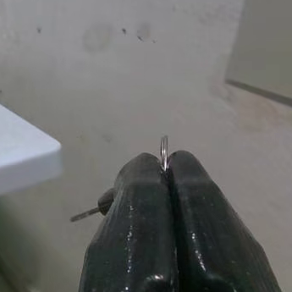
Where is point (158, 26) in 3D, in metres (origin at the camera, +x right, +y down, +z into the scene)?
(0.017, -0.166, 0.477)

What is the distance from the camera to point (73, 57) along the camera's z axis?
624 mm

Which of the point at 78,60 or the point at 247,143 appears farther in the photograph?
the point at 78,60

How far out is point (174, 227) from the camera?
0.069 metres

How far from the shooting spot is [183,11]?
0.444 meters

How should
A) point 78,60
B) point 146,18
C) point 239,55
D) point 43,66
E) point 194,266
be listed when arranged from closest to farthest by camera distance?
point 194,266, point 239,55, point 146,18, point 78,60, point 43,66

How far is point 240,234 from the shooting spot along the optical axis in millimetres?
66

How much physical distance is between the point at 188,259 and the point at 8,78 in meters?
0.860

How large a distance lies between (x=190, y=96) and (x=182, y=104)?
0.019m

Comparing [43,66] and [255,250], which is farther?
[43,66]

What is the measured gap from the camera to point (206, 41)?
1.413ft

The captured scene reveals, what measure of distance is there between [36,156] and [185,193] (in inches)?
16.60

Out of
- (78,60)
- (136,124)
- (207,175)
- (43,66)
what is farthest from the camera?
(43,66)

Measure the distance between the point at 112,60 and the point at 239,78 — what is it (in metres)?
0.229

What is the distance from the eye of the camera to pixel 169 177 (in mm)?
86

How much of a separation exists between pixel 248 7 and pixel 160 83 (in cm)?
15.8

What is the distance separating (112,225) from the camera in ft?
0.214

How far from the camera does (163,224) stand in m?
0.066

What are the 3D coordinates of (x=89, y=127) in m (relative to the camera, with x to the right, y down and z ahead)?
(-0.105, -0.035, 0.634)

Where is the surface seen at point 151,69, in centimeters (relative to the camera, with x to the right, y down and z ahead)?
(0.7, -11.1, 50.3)

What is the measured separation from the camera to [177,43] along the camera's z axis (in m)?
0.462

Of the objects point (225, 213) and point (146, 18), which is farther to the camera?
point (146, 18)
